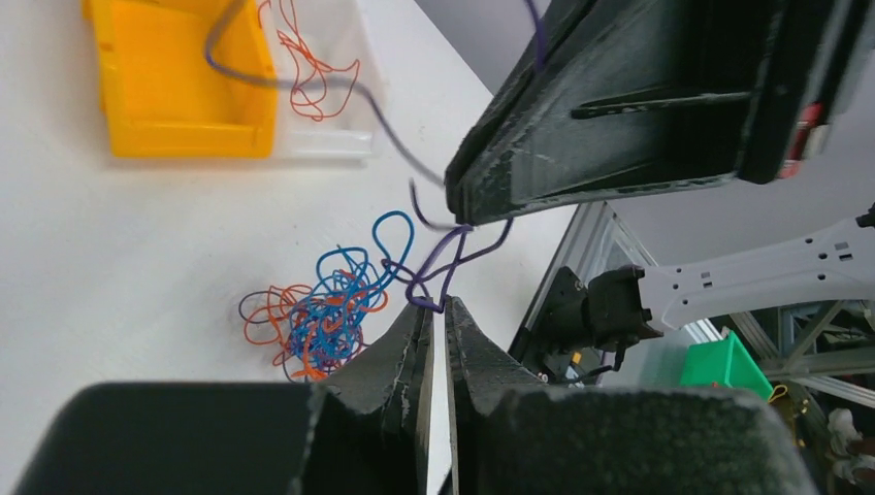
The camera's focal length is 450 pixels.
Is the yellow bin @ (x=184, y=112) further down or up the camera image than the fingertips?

Up

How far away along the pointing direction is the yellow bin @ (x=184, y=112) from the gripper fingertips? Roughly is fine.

Approximately 0.27 metres

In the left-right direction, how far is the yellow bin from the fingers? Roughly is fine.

0.23 metres left

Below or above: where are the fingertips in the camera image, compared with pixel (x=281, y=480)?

Above

